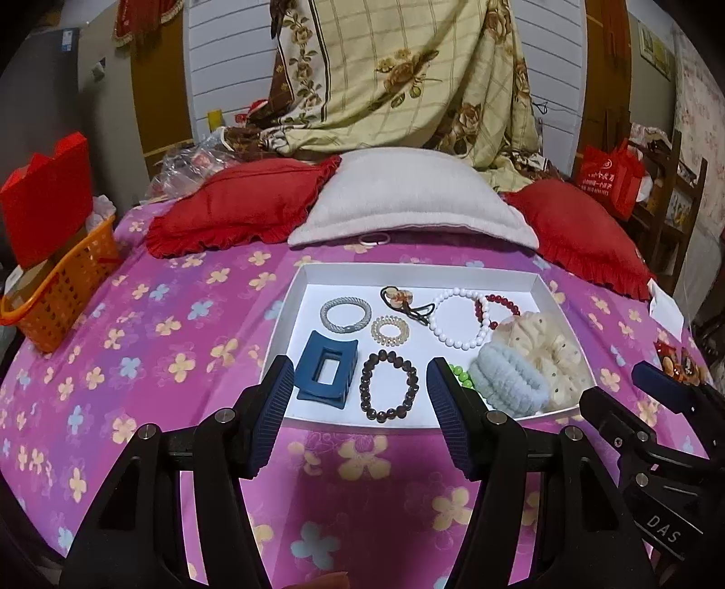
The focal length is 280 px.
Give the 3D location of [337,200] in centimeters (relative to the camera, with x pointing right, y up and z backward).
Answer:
(-3.4, 15.3, -42.8)

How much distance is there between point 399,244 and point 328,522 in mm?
396

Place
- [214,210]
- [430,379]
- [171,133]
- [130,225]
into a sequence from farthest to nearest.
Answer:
[171,133] → [130,225] → [214,210] → [430,379]

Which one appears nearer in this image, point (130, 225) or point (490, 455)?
point (490, 455)

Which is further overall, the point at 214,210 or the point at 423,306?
the point at 214,210

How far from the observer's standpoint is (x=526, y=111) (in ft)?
2.290

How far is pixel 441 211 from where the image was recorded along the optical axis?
0.411m

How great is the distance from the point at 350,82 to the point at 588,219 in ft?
2.661

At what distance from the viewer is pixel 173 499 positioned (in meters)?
0.049

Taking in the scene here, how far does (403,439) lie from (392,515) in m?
0.069

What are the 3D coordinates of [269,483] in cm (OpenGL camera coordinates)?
(-7.3, -15.3, -18.4)

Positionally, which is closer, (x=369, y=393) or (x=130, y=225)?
(x=369, y=393)

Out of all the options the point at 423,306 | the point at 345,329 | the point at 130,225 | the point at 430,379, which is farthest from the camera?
the point at 130,225

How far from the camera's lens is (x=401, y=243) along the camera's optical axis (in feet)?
1.487

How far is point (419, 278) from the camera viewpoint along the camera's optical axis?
1.172ft

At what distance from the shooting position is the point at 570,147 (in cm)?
88.3

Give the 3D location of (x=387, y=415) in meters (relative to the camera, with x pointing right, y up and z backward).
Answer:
(0.025, -0.104, -0.229)

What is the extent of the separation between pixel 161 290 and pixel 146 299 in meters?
0.032

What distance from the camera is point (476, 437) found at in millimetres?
69

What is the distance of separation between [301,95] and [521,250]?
0.870m

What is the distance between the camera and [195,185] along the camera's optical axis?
70.2 cm

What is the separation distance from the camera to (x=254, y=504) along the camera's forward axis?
0.168m

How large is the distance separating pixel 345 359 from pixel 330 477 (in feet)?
0.351
